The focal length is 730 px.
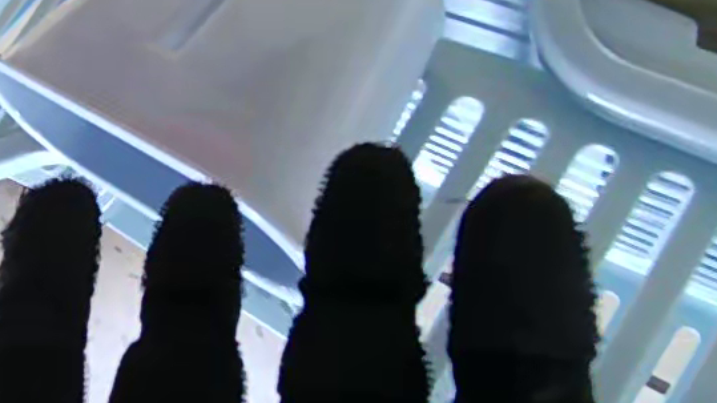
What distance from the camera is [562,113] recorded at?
0.826 ft

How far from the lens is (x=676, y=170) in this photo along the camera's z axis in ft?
0.792

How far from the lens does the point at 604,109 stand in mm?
239

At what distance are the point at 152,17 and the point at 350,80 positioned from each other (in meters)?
0.064

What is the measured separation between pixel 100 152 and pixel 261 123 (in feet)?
0.210

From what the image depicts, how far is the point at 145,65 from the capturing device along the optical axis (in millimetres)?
204

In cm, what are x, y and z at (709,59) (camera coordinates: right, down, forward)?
(10.0, -4.2, 24.8)

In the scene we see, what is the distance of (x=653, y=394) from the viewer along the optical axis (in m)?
0.228

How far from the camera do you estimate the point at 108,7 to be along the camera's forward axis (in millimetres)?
218

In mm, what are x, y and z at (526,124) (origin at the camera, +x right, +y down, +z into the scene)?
(51, -25, 255)

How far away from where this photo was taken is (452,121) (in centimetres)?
26.6

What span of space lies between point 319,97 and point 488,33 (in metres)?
0.090

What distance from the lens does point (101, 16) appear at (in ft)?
0.708

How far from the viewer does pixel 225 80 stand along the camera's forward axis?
20.1cm

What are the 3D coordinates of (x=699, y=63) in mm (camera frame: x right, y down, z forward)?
(97, -41, 246)
